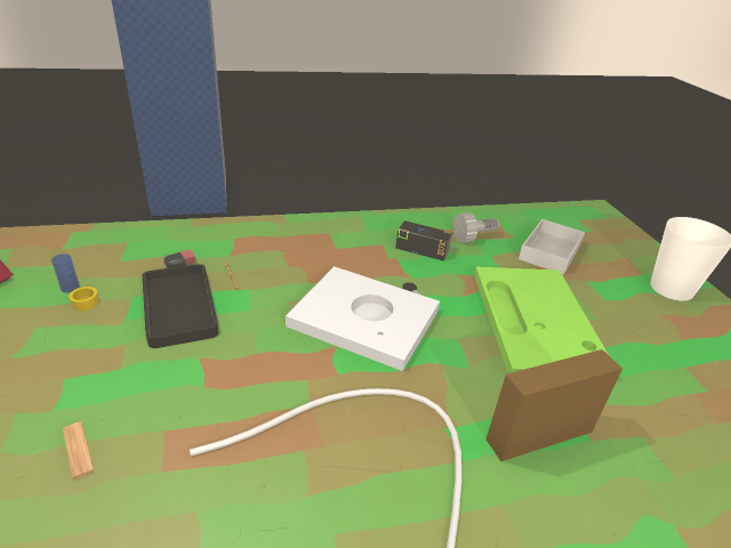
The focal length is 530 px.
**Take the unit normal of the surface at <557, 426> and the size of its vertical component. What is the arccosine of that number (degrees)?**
90

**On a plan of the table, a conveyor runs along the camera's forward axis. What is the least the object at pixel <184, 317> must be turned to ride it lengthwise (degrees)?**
23

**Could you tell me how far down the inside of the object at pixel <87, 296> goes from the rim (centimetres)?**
1.2

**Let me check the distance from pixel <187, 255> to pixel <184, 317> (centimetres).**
13.0

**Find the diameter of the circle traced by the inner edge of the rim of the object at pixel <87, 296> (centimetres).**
2.4

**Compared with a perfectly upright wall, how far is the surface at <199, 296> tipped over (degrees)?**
90

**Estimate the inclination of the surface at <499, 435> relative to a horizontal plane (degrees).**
90

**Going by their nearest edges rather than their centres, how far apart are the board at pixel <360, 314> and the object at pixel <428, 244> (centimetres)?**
11.8

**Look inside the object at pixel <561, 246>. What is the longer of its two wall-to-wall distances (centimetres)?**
10.3

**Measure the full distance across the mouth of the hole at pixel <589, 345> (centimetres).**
1.8

